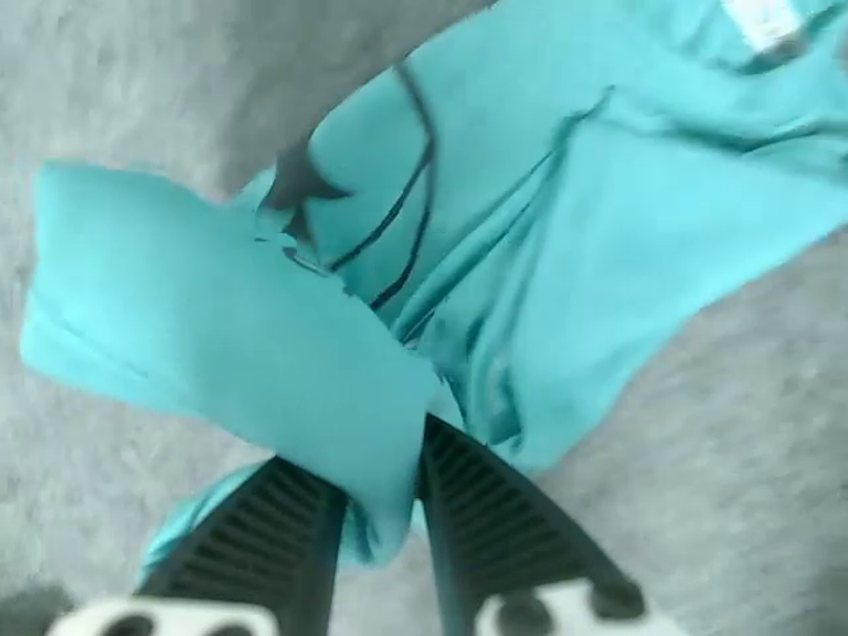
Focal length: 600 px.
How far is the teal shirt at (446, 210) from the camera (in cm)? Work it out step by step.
Physical span ≈ 13.0 cm
Opposite edges: (393, 65), (542, 468)
Apparent span = √((542 − 393)² + (468 − 65)²) = 430 px
Distance = focal length × physical span / apparent span = 600 × 13.0 / 430 = 18.1 cm
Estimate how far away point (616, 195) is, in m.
0.169
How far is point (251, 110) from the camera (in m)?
0.181
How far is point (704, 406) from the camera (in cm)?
21.0
